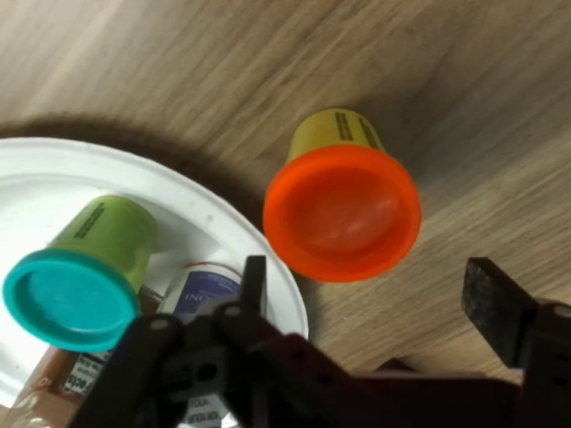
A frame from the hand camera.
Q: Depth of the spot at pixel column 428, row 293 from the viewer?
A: 23.1 centimeters
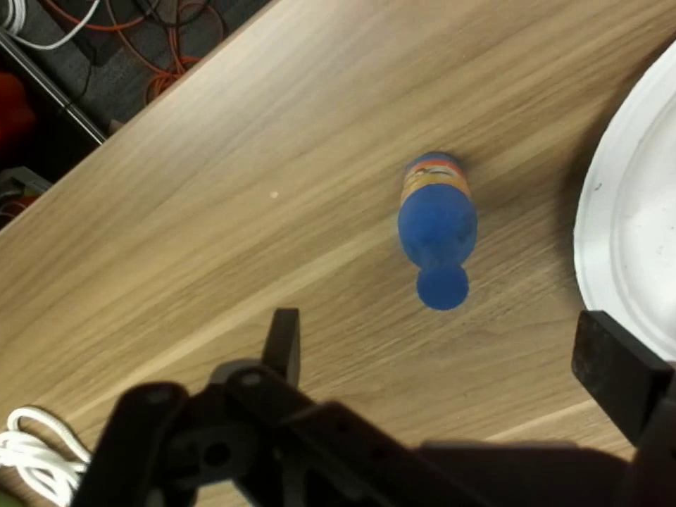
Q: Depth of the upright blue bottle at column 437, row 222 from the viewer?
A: 19.4 centimeters
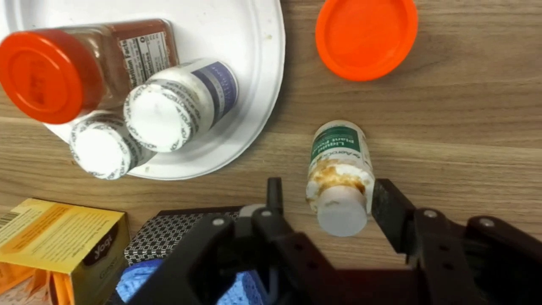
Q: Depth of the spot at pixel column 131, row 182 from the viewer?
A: 30.3 centimeters
